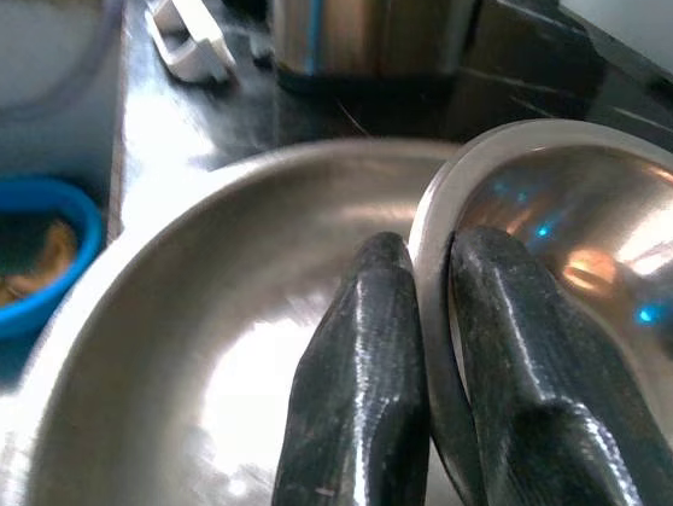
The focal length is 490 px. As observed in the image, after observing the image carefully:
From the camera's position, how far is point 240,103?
25.5 centimetres

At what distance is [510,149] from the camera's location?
0.113 meters

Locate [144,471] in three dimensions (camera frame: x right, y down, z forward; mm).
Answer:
(-44, 50, 113)

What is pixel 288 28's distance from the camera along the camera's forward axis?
0.774 feet

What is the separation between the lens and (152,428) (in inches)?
4.67

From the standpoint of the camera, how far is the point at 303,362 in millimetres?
69

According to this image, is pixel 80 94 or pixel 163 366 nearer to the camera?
pixel 163 366

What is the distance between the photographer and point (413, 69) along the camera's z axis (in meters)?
0.250

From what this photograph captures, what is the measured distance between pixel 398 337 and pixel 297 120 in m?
0.205

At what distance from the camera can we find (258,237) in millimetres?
158

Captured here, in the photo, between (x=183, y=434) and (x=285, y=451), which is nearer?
(x=285, y=451)

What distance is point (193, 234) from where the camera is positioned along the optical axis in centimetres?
14.7

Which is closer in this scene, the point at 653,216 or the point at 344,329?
the point at 344,329

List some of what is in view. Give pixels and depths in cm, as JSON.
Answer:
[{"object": "small steel bowl", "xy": [569, 254], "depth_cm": 14.2}, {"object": "larger steel bowl", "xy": [209, 350], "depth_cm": 13.7}]

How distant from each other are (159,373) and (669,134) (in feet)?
1.095

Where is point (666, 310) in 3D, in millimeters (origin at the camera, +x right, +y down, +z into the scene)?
(95, 17, 135)

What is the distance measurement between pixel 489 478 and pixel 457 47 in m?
0.239

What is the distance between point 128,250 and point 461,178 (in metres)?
0.091
